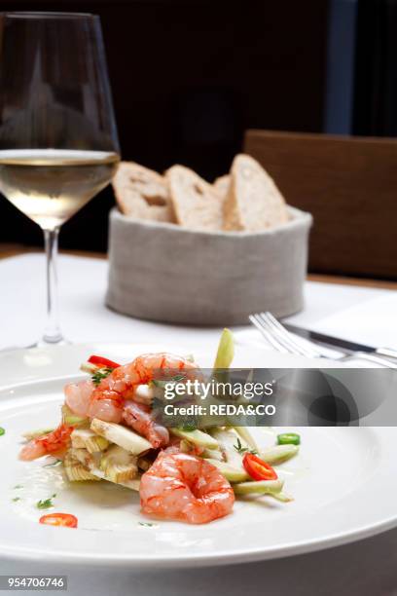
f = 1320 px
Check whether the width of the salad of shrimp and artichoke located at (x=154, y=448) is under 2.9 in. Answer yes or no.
No
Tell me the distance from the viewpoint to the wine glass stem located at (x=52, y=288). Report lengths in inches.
39.0 in
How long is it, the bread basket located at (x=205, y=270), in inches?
6.3 in
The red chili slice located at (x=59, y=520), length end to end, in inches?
0.8 in
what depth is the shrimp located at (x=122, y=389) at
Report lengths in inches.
29.9 in
